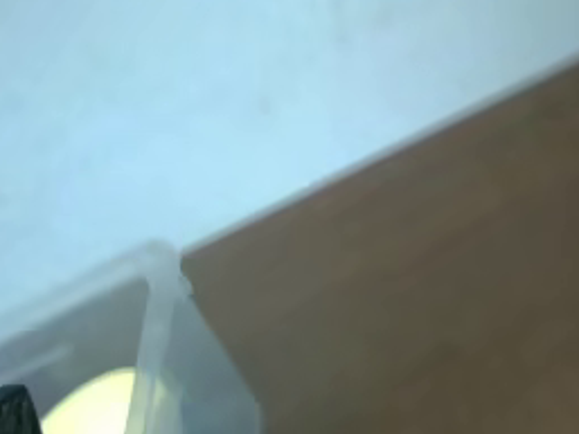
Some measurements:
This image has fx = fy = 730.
Tell me the distance from the viewpoint to the spot at (339, 367). [centimeters]
Answer:
49.8 cm.
Report the point-to-point distance between the spot at (251, 185) and the spot at (330, 95). [centimeters]
Answer:
11.4 cm.
Of the spot at (422, 333) and the spot at (201, 252), which is a longer way from the camera?
Answer:
The spot at (201, 252).
Let me know the depth of the spot at (251, 185). [centimeters]
Answer:
69.0 cm.
